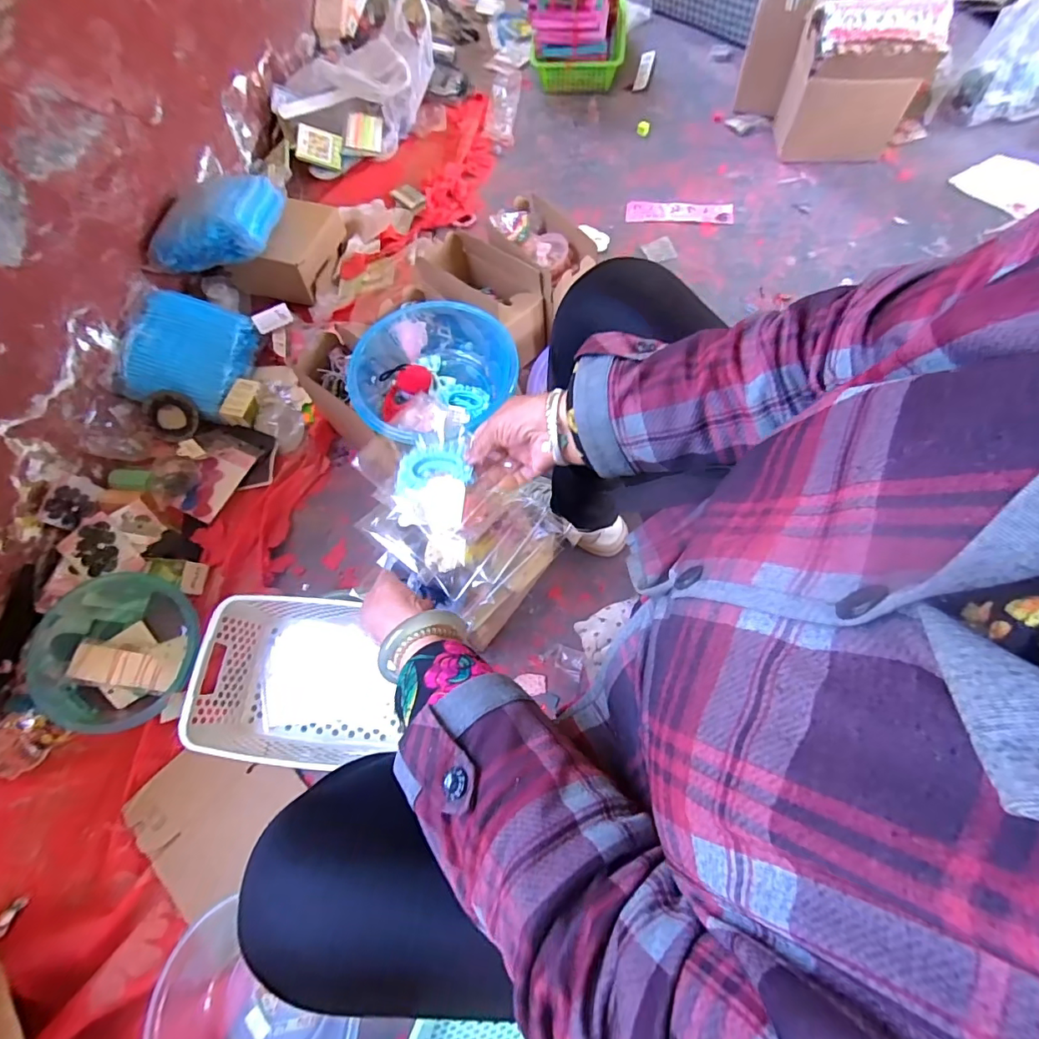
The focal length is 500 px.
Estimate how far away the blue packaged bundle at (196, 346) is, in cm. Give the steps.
Edge pixels: (124, 335), (250, 374)
Actual span ≈ 25.1 cm
Span in the image = √((250 − 124)² + (374 − 335)²) = 132 px
Distance = focal length × actual span / span in the image = 500 × 25.1 / 132 = 95.1 cm
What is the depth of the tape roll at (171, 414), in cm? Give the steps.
Edge pixels: (146, 416), (200, 416)
Actual span ≈ 9.8 cm
Span in the image = 200 − 146 = 54 px
Distance = focal length × actual span / span in the image = 500 × 9.8 / 54 = 90.7 cm
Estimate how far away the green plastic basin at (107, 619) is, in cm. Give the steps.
Edge pixels: (24, 653), (197, 653)
Actual span ≈ 26.3 cm
Span in the image = 197 − 24 = 173 px
Distance = focal length × actual span / span in the image = 500 × 26.3 / 173 = 76.0 cm
